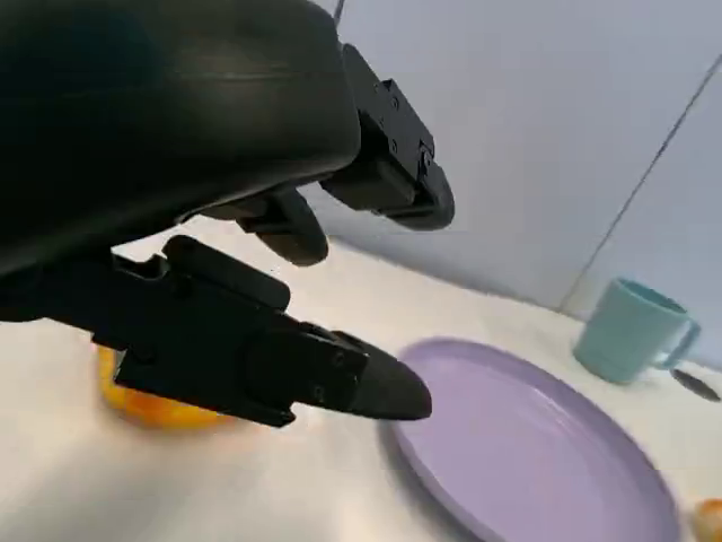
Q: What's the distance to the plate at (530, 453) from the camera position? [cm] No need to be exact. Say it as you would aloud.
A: Thirty centimetres
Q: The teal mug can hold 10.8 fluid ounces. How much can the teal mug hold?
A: 10.8 fluid ounces
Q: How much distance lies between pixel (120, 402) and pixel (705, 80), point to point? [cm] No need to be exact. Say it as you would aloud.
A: Fifty-seven centimetres
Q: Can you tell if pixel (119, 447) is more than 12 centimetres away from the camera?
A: Yes
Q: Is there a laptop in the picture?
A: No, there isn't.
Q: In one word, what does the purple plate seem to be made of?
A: Plastic
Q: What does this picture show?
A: A black robotic gripper reaches over a pale surface with a purple plate, a teal mug and a partly hidden orange-yellow object.
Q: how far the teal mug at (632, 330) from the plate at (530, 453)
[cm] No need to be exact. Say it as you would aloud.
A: Twenty centimetres
